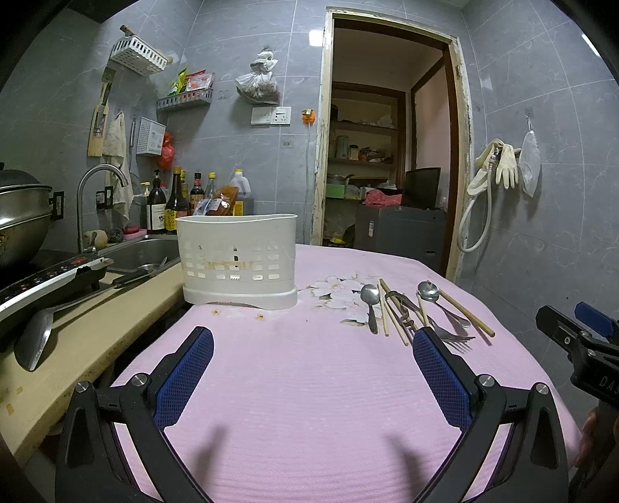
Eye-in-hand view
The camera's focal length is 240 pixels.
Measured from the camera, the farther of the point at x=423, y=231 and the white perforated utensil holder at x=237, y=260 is the point at x=423, y=231.
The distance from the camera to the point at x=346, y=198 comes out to 215.4 centimetres.
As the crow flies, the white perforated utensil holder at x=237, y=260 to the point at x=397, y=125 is 231.2 centimetres.
